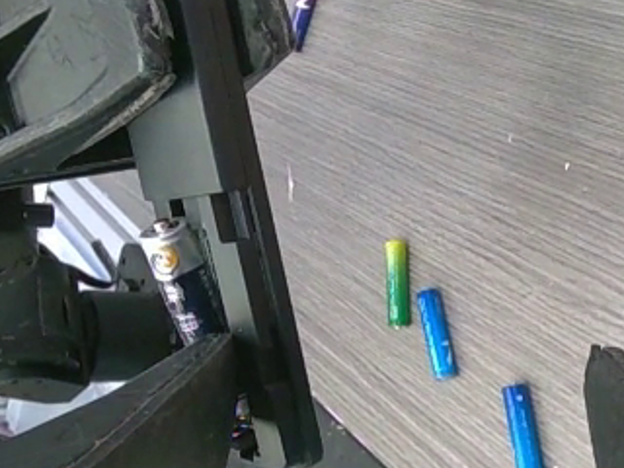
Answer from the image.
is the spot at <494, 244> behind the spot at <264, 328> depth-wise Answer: yes
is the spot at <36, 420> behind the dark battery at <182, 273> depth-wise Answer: yes
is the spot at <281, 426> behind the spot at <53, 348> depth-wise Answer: no
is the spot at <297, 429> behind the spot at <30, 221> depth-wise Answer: no
